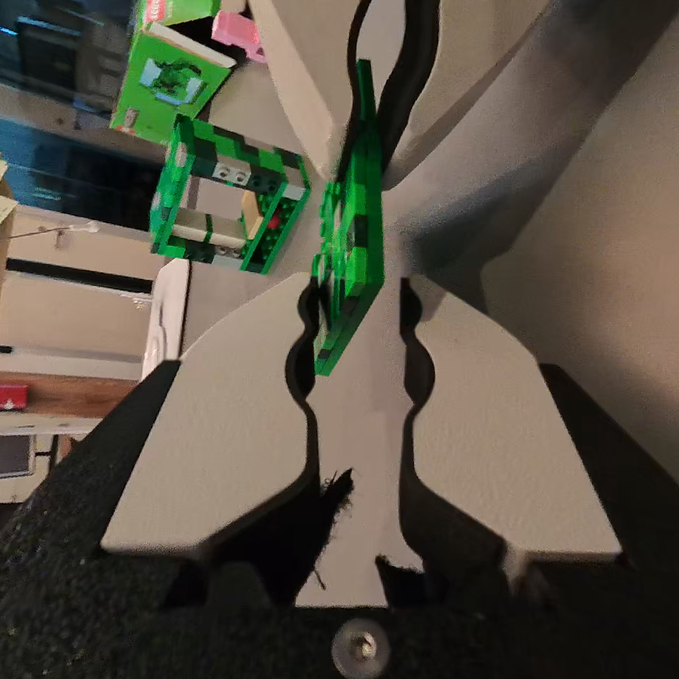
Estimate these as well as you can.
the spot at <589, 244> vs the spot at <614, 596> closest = The spot at <614, 596>.
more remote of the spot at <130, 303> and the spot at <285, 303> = The spot at <130, 303>.
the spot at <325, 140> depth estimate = 10.5 cm.
